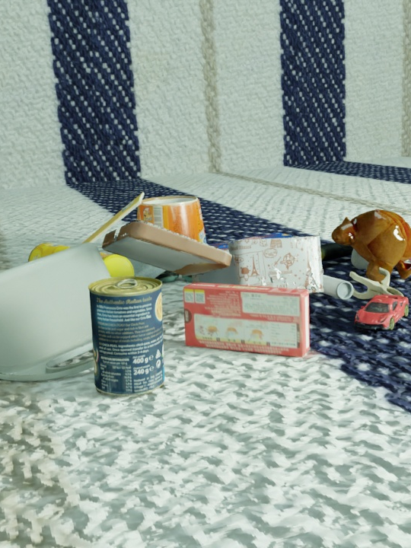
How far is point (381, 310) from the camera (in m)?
0.887
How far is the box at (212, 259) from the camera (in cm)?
93.6
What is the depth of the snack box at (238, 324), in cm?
82.5
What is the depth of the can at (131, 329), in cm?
73.0
